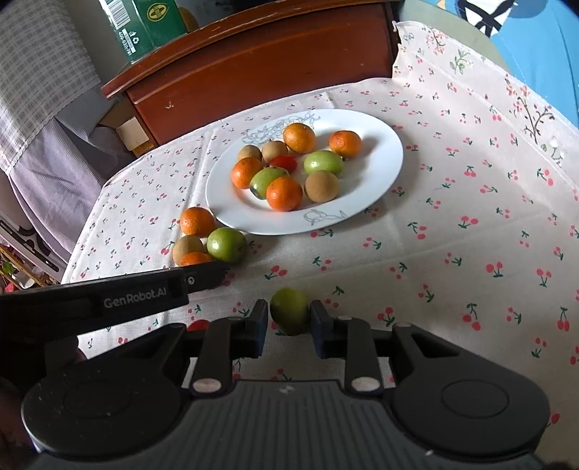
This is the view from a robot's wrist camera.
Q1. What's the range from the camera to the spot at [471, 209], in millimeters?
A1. It's about 175 millimeters away.

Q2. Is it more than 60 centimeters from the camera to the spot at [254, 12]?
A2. No

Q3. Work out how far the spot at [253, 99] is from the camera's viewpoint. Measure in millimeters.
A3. Approximately 384 millimeters.

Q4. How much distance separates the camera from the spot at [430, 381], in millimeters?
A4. 53 millimeters or so.

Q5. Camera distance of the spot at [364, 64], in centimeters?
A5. The depth is 33.8 centimeters.

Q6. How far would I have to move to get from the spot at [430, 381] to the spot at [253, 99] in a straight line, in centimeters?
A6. 43.3 centimeters or so.

